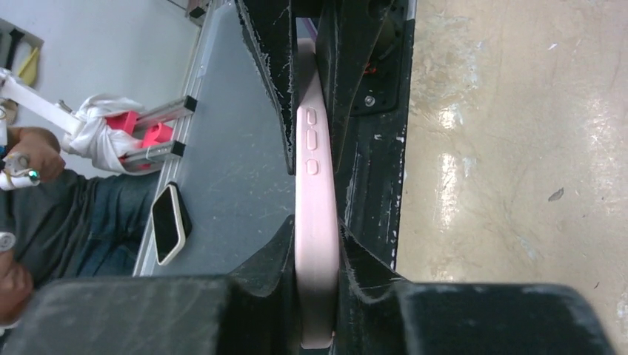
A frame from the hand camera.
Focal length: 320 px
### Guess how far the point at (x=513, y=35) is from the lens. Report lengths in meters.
0.329 meters.

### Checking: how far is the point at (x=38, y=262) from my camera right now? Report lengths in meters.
Close to 0.819 meters.

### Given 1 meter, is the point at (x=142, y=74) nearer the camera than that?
No

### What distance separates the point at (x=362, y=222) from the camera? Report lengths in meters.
The point at (x=362, y=222) sits about 0.373 meters away.

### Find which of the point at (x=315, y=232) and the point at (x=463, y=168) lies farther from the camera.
The point at (x=463, y=168) sits farther back.

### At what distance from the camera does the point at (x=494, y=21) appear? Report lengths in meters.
Somewhere near 0.347 meters.

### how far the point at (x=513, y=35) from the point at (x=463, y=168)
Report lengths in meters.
~0.150 meters

